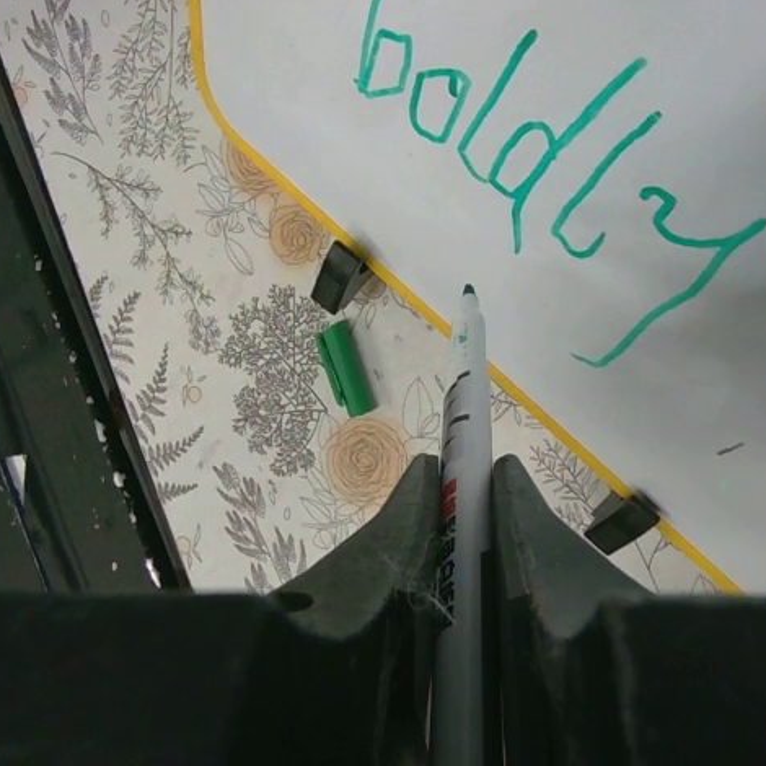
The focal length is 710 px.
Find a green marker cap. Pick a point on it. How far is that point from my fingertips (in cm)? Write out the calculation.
Where the fingertips would meet: at (467, 469), depth ≈ 14.9 cm
Green marker cap: at (341, 362), depth ≈ 30.1 cm
Forward = object depth − fingertip depth = 30.1 − 14.9 = 15.2 cm
Right of the fingertips ≈ -5.4 cm
Down from the fingertips ≈ -2.7 cm
Distance = √(forward² + right² + down²) = √(15.2² + (-5.4)² + (-2.7)²) = 16.4 cm
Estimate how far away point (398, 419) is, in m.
0.308
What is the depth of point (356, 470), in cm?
31.4
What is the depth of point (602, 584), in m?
0.080
